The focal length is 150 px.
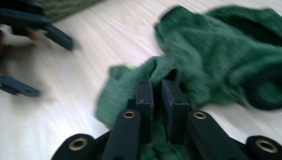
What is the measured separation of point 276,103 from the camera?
0.414ft

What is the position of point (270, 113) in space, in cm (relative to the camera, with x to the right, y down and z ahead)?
(13.5, 3.6, 15.3)

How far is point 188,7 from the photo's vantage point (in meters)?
0.26

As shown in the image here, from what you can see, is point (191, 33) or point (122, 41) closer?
point (191, 33)

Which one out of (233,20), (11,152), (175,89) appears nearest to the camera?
(175,89)

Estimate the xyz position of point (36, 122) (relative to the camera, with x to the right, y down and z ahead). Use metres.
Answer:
(-0.121, 0.049, 0.170)

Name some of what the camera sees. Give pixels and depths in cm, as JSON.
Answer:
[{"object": "green garment", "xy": [218, 50], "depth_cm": 14.7}]

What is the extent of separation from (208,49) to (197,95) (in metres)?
0.05

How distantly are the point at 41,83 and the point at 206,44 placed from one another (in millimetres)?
213

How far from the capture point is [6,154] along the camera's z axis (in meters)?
0.15

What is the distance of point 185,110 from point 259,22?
0.17 meters

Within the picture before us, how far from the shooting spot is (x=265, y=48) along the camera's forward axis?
5.05 inches

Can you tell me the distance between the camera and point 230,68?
0.14 metres

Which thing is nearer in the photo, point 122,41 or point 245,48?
point 245,48

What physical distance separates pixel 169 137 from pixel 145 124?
1.4cm

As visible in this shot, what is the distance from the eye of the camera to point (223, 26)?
18.5 cm

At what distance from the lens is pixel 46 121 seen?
0.557ft

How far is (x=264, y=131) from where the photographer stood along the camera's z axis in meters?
0.14
